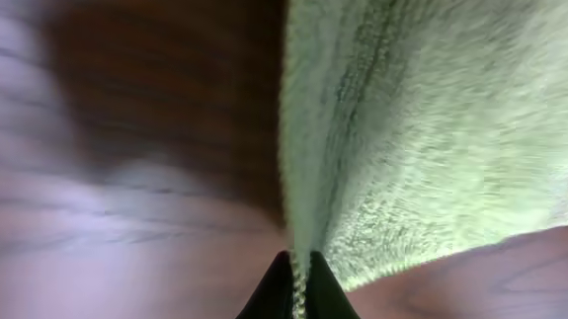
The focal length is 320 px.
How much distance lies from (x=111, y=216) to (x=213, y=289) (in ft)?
0.154

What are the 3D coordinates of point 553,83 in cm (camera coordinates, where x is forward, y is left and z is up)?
(9.3, -8.2, 2.3)

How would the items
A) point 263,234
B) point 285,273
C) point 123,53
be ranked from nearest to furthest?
point 123,53
point 285,273
point 263,234

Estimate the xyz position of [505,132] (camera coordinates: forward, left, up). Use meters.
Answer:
(0.102, -0.073, 0.009)

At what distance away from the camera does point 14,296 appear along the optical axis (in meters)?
0.084

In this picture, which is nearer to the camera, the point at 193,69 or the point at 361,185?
the point at 193,69

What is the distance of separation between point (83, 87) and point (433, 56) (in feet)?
0.246

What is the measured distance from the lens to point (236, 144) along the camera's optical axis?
76 millimetres

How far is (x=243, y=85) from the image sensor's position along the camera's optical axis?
6.7 centimetres

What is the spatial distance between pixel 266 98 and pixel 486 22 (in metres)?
0.056

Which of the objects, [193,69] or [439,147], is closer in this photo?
[193,69]

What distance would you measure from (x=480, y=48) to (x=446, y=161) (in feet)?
0.122

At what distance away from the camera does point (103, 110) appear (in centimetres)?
6.2

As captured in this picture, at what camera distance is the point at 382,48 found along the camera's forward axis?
0.070m

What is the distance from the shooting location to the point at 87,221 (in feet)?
0.252

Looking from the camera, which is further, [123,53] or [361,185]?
[361,185]

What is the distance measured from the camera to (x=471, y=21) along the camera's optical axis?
72mm

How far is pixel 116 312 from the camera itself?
101mm

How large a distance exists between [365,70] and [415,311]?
0.551 feet

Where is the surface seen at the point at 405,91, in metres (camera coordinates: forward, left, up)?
(0.079, -0.031, 0.017)

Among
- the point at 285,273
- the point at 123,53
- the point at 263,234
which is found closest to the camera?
the point at 123,53

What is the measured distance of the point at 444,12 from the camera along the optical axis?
6.8 cm

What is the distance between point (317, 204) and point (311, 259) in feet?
0.051
